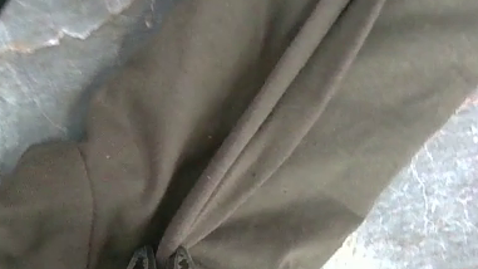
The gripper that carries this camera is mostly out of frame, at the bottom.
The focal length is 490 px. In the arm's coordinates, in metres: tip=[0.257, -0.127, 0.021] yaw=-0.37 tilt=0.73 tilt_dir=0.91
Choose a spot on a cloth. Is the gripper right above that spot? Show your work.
Cloth: pixel (341, 24)
Spot straight below the gripper: (155, 250)
Offset right in the picture: about 0.056 m
Offset up in the picture: about 0.070 m
Picture right, in the arm's axes = (cos(yaw), sin(yaw)) = (cos(-0.37), sin(-0.37)) = (0.932, -0.362)
Picture up, in the arm's axes = (-sin(yaw), cos(yaw)) = (0.362, 0.932)
Move = offset right * picture right + offset up * picture up = 0.056 * (0.932, -0.362) + 0.070 * (0.362, 0.932) = (0.078, 0.045) m
New position = tip + move = (0.257, -0.127) + (0.078, 0.045) = (0.335, -0.082) m
Length of the move = sqrt(0.078^2 + 0.045^2) = 0.090 m
Lined up (within 0.02 m)? 0.090 >= 0.02, so no
